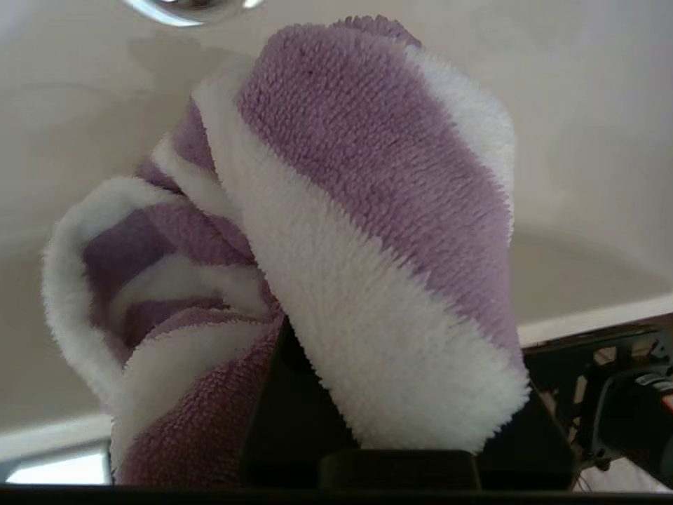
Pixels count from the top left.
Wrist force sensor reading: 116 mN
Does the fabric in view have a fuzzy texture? Yes, its surface looks soft and fuzzy.
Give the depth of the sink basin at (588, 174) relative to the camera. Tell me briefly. 32cm from the camera.
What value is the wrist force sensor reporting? The wrist force sensor is reporting 116 mN.
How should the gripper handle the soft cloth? Pinch a fold and lift gently.
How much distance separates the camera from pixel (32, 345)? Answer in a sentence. Pixel (32, 345) sits about 24cm away.
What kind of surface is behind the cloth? Behind the cloth is a smooth, pale surface that looks like a sink basin.
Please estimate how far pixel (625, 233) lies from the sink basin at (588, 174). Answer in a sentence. I'd say 5cm.
